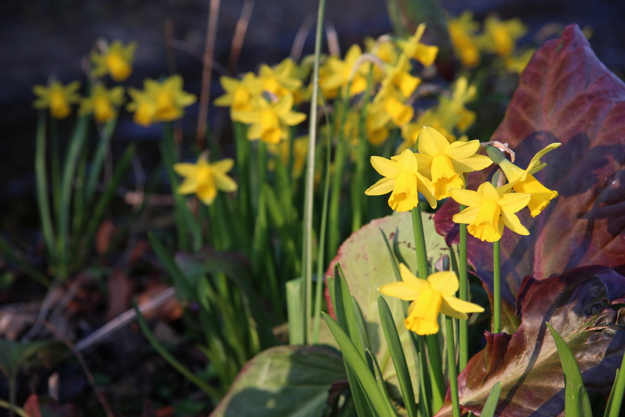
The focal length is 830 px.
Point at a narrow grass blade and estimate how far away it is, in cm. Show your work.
Position in the image: (172, 358)
Endpoints: (133, 302), (215, 400)
Span in pixels = √((215 - 133)² + (400 - 302)²) = 128 px
True span ≈ 9.3 cm
Distance from the camera = focal length × true span / span in pixels = 830 × 9.3 / 128 = 60.3 cm
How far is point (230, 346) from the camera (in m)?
0.669
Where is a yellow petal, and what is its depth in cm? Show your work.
Position in the image: (400, 291)
Endpoints: (378, 288), (419, 293)
Span in pixels = √((419 - 378)² + (293 - 288)²) = 41 px
True span ≈ 1.9 cm
Distance from the camera = focal length × true span / span in pixels = 830 × 1.9 / 41 = 38.5 cm
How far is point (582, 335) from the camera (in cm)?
43.8
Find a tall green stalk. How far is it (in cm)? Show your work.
Position in the image: (496, 289)
Endpoints: (496, 241), (497, 332)
Span in pixels = √((497 - 496)² + (332 - 241)²) = 91 px
True span ≈ 4.8 cm
Distance from the camera = focal length × true span / span in pixels = 830 × 4.8 / 91 = 43.8 cm
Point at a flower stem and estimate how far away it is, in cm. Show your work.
Position in the image: (463, 297)
Endpoints: (463, 206), (463, 368)
Span in pixels = 368 - 206 = 162 px
True span ≈ 8.9 cm
Distance from the camera = focal length × true span / span in pixels = 830 × 8.9 / 162 = 45.6 cm
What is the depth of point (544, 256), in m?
0.495
